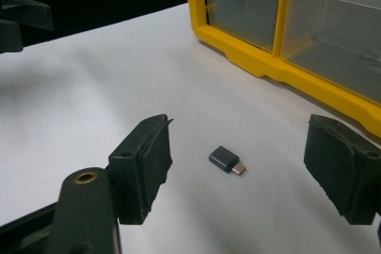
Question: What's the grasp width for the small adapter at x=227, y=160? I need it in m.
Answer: 0.015 meters

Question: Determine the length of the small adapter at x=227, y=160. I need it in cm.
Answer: 2.5 centimeters

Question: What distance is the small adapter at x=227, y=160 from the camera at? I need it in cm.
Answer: 17.1 centimeters

